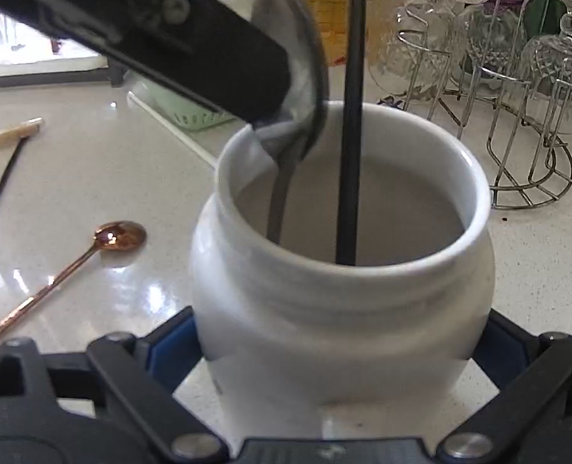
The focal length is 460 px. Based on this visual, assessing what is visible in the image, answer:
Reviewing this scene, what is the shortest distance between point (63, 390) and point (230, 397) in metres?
0.04

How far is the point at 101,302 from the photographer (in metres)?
0.23

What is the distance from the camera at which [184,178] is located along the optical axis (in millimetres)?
306

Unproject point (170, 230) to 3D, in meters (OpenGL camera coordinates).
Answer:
(-0.069, 0.000, -0.270)

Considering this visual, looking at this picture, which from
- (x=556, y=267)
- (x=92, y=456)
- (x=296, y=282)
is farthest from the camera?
(x=556, y=267)

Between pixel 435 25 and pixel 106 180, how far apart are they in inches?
10.15

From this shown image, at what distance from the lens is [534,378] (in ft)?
0.23

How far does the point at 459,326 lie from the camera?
90mm

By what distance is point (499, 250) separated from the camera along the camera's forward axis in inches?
10.24

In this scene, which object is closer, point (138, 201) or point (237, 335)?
point (237, 335)

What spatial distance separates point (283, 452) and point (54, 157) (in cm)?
33.4

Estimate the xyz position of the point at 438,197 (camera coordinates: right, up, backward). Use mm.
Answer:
(41, 9, -118)

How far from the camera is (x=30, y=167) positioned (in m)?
0.31

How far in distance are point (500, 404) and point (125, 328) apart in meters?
0.19

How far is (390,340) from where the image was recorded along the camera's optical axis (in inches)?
3.38

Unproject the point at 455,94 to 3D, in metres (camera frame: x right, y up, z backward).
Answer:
(0.148, 0.121, -0.375)

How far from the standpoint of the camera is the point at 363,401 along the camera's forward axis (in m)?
0.09

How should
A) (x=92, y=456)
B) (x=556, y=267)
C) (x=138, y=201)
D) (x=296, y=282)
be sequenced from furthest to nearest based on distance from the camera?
(x=138, y=201)
(x=556, y=267)
(x=296, y=282)
(x=92, y=456)

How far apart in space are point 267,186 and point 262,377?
47 mm

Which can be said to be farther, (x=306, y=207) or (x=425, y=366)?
(x=306, y=207)

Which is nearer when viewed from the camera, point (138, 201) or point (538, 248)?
point (538, 248)

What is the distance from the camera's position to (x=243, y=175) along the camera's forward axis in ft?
0.35

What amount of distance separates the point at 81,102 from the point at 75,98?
0.046ft
